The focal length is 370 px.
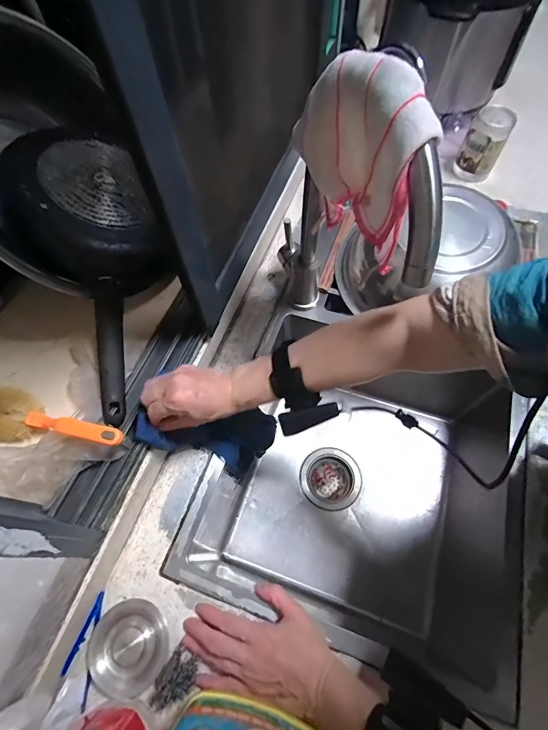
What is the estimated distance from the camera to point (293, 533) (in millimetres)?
631

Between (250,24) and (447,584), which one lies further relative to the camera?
(447,584)

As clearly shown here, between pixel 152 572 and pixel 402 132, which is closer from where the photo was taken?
pixel 402 132

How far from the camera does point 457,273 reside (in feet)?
1.681

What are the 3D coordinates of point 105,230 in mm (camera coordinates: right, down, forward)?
(-219, -175, 478)

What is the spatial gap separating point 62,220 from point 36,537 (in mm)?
365

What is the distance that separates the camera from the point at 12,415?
1.537ft

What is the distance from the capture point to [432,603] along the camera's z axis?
22.19 inches

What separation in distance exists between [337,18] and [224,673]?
1.248 metres

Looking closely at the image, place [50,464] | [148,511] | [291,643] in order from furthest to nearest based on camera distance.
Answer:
1. [148,511]
2. [50,464]
3. [291,643]

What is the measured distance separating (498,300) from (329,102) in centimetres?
21.6

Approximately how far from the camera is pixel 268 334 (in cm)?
60.9

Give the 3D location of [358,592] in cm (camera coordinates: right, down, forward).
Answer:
(13.3, 36.0, 58.2)

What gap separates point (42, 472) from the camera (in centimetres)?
41.2

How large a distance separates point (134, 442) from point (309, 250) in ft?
1.156

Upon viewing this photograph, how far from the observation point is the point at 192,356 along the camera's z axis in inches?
20.51

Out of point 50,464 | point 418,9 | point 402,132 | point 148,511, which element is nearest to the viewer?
point 402,132

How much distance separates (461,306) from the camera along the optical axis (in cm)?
28.9

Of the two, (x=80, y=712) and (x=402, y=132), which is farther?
(x=80, y=712)

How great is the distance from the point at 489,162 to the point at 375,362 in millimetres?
664

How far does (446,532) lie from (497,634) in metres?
0.140

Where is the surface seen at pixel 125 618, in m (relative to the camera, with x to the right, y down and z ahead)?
(-0.164, 0.279, 0.405)

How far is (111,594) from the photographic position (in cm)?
42.8
